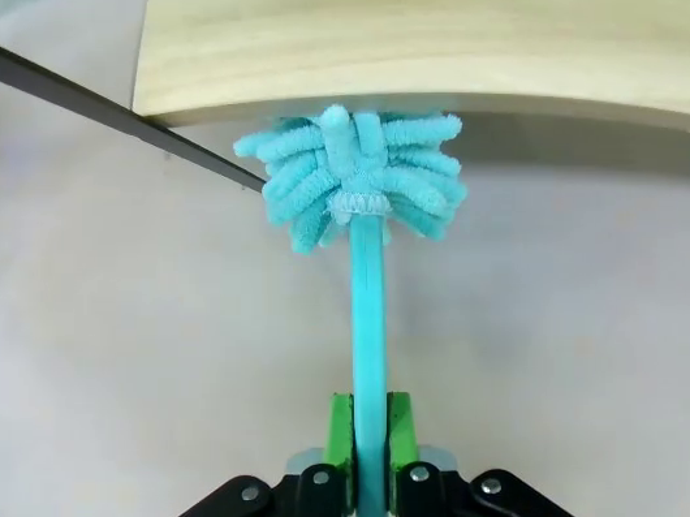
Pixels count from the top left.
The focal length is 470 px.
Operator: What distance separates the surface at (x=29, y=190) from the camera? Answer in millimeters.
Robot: about 320 mm
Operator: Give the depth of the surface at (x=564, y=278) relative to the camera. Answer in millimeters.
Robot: about 260 mm
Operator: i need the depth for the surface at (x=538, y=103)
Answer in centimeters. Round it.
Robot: about 11 cm
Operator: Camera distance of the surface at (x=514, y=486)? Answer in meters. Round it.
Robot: about 0.09 m
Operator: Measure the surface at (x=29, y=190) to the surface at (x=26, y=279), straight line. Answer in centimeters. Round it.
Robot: about 7 cm
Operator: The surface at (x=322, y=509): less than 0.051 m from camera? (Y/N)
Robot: N
